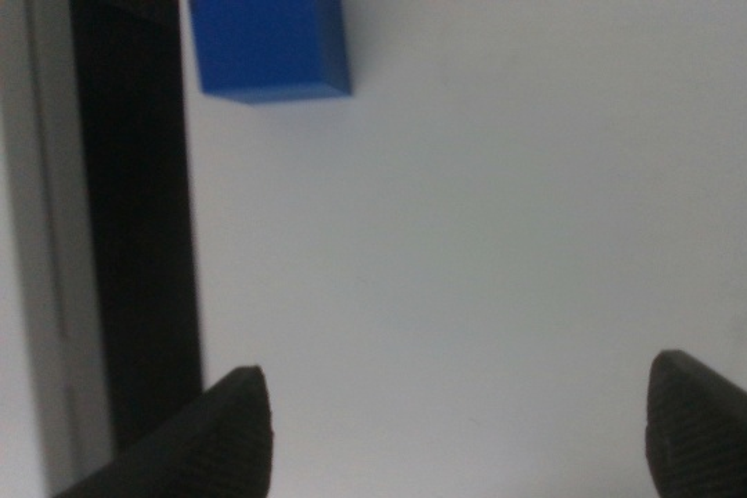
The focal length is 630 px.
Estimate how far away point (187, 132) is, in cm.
31.2
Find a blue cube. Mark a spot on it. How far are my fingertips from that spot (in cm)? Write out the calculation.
Where the fingertips would meet: pixel (463, 412), depth ≈ 11.9 cm
Blue cube: pixel (267, 50), depth ≈ 23.9 cm
Ahead = object depth - fingertip depth = 23.9 - 11.9 = 12.0 cm
Right of the fingertips ≈ -7.0 cm
Down from the fingertips ≈ -10.7 cm
Total distance = sqrt(ahead^2 + right^2 + down^2) = sqrt(12.0^2 + (-7.0)^2 + (-10.7)^2) = 17.5 cm
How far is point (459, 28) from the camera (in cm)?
28.3
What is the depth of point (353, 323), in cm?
31.5
